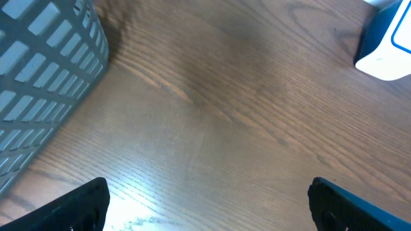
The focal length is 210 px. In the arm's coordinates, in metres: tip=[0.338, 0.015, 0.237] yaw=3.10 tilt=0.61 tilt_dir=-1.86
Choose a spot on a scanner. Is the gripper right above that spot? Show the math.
Scanner: pixel (388, 44)
Spot straight below the gripper: (179, 157)
Offset right in the image ≈ 0.338 m
Offset up in the image ≈ 0.190 m
Image right, in the arm's axes = (cos(yaw), sin(yaw)) = (cos(3.10), sin(3.10)) = (-0.999, 0.042)
Image up, in the arm's axes = (-sin(yaw), cos(yaw)) = (-0.042, -0.999)
Move = offset right × image right + offset up × image up = 0.338 × (-0.999, 0.042) + 0.190 × (-0.042, -0.999) = (-0.346, -0.176) m
New position = tip + move = (0.338, 0.015) + (-0.346, -0.176) = (-0.008, -0.161) m
Distance to move = √((-0.346)² + (-0.176)²) = 0.388 m
Lined up (within 0.02 m)? 0.388 ≥ 0.02, so no
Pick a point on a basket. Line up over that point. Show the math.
Basket: pixel (44, 70)
Spot straight below the gripper: (179, 157)
Offset right in the image ≈ -0.127 m
Offset up in the image ≈ 0.082 m
Image right, in the arm's axes = (cos(yaw), sin(yaw)) = (cos(3.10), sin(3.10)) = (-0.999, 0.042)
Image up, in the arm's axes = (-sin(yaw), cos(yaw)) = (-0.042, -0.999)
Move = offset right × image right + offset up × image up = -0.127 × (-0.999, 0.042) + 0.082 × (-0.042, -0.999) = (0.123, -0.087) m
New position = tip + move = (0.338, 0.015) + (0.123, -0.087) = (0.461, -0.072) m
Distance to move = √(0.123² + (-0.087)²) = 0.151 m
Already lined up (within 0.02 m)? 0.151 ≥ 0.02, so no
